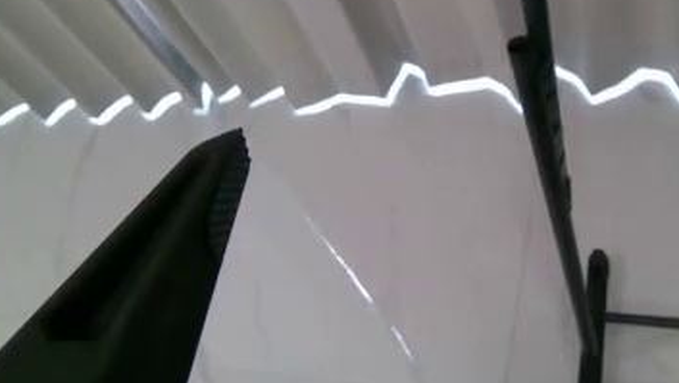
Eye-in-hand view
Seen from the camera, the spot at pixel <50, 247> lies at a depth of 1.647m.
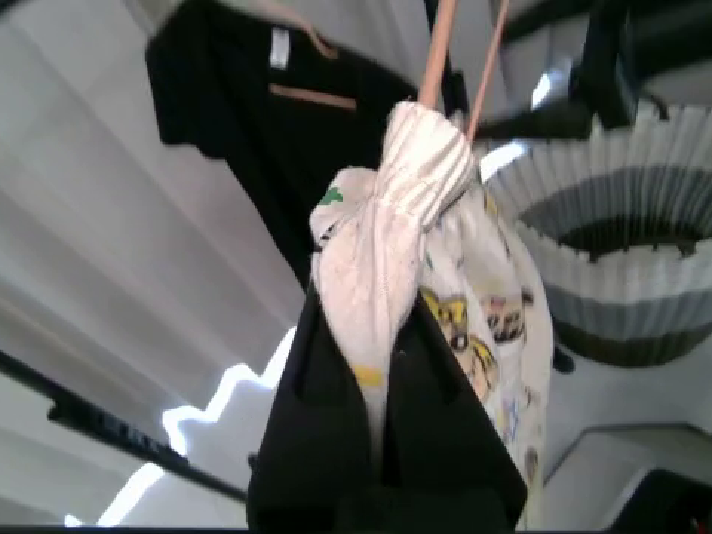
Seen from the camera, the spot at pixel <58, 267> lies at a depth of 0.957m.
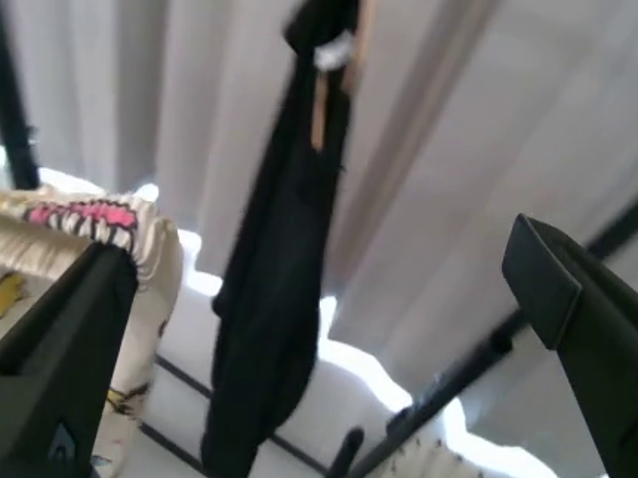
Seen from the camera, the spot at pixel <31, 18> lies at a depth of 1.166m.
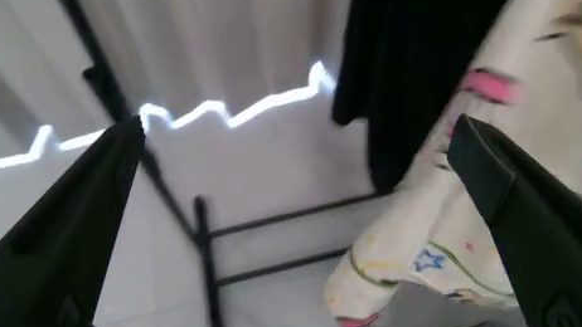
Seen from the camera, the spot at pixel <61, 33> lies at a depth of 0.944m.
